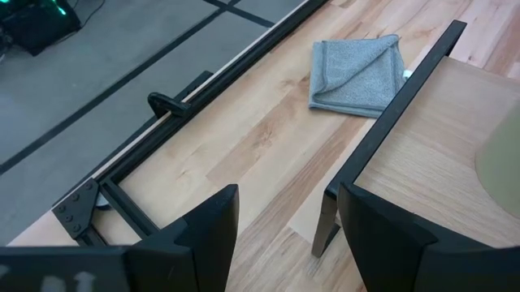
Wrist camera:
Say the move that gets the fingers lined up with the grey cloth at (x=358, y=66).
Right: 5.8 in; up: 1.4 in.
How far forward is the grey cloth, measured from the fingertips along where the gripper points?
14.2 in.
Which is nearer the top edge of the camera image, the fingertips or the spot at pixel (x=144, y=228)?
The fingertips.
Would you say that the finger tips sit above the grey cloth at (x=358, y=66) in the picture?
No.
